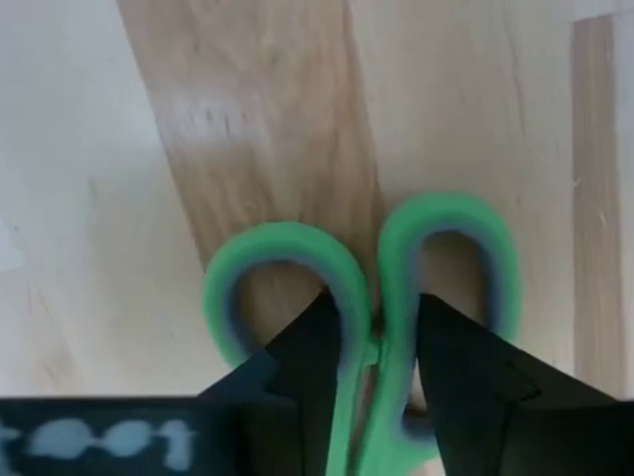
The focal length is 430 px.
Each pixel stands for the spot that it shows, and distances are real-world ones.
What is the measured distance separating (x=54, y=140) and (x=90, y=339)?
0.043 m

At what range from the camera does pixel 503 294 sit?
0.083m

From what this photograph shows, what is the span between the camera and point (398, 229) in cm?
7.9

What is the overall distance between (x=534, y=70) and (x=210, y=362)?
0.280 ft

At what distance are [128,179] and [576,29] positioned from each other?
81mm

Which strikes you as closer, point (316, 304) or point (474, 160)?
point (474, 160)

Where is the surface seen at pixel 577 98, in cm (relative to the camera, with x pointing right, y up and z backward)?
(4.4, 2.4, -7.0)

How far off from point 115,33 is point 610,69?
0.272 ft

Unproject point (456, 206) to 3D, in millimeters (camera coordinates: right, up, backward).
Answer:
(25, 6, -76)

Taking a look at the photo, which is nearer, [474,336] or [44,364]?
[474,336]

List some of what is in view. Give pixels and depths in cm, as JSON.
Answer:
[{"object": "small green-handled scissors", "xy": [396, 298], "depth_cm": 8.3}]

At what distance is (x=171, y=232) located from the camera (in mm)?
85

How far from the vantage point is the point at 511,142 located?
0.073 m

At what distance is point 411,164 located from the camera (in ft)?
0.248

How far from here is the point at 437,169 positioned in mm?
76

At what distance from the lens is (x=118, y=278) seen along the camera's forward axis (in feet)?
0.296

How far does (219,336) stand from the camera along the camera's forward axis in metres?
0.090
